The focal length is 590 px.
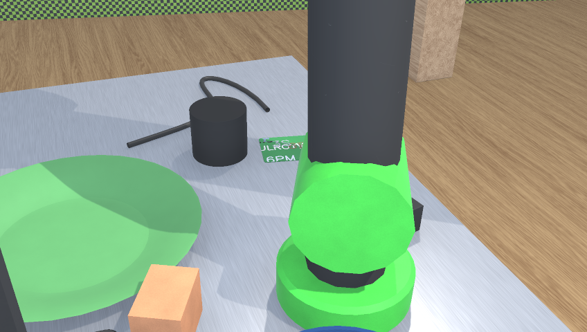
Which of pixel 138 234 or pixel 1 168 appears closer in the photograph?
pixel 138 234

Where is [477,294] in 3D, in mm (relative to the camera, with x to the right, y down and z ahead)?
(153, 107, 493)

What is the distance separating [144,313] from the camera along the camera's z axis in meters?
0.408

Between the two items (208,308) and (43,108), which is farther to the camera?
(43,108)

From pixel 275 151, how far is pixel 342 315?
28.4 centimetres

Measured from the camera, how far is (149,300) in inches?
16.48

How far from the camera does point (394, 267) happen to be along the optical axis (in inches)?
18.37

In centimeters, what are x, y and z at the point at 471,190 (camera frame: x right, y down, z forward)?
(66.2, 9.2, 220.9)

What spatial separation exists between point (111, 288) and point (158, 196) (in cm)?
12.8

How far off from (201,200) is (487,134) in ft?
7.209

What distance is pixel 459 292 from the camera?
493 millimetres

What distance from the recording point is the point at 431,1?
280.2 cm

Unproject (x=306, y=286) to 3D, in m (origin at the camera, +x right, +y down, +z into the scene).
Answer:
(0.010, 0.091, 0.447)

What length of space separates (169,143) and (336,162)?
13.68 inches

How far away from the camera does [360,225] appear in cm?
39.7

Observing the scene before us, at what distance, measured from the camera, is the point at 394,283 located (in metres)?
0.451

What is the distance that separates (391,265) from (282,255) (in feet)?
0.284

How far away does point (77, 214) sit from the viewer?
0.567 m

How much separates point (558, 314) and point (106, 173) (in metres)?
1.496

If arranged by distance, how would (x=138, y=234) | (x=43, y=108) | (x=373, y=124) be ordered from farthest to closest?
(x=43, y=108), (x=138, y=234), (x=373, y=124)

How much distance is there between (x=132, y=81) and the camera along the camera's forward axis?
32.86 inches

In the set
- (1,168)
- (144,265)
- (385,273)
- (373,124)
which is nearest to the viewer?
(373,124)

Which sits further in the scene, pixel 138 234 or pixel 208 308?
pixel 138 234
